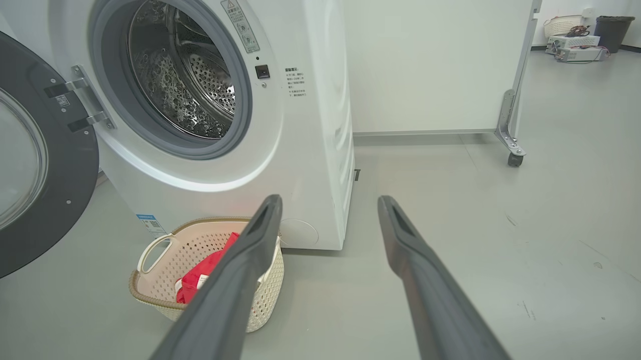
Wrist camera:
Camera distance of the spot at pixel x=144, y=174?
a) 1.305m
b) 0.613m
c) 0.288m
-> b)
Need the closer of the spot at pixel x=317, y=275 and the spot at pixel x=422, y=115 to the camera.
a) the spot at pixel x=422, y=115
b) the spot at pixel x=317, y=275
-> b)
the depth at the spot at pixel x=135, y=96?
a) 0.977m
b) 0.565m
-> b)
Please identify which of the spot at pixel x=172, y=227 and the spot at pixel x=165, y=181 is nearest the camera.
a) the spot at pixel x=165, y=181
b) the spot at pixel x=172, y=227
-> a)
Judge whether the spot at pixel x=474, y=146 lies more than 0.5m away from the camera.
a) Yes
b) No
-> a)
